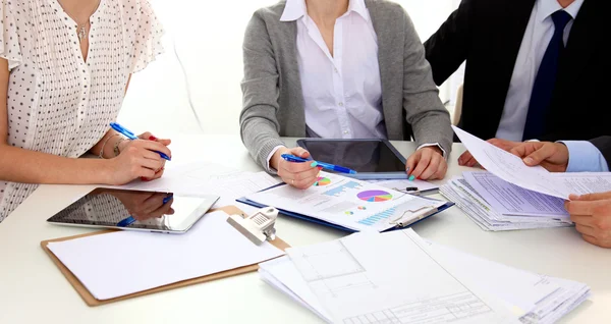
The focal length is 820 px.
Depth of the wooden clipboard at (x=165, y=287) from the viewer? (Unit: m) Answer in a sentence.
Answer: The wooden clipboard at (x=165, y=287) sits about 1.03 meters away.
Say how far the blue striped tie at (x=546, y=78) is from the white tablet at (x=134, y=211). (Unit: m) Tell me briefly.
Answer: approx 0.97 meters
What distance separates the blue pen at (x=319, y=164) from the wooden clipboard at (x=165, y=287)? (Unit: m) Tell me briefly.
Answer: Around 0.38 meters, point to point.
